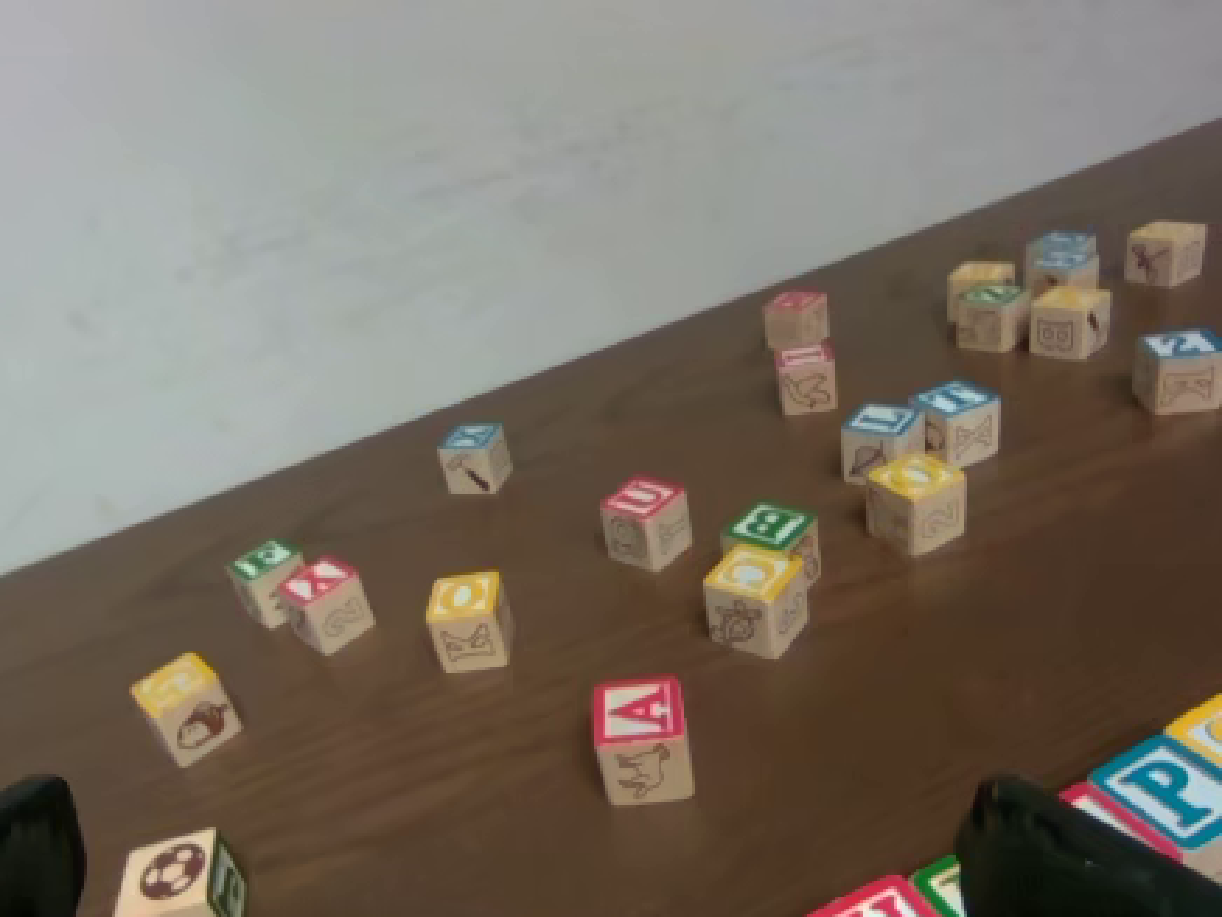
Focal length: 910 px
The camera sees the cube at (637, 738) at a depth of 29.6 centimetres.
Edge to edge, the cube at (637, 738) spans 2.9 centimetres.
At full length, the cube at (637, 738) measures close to 4.1 centimetres.
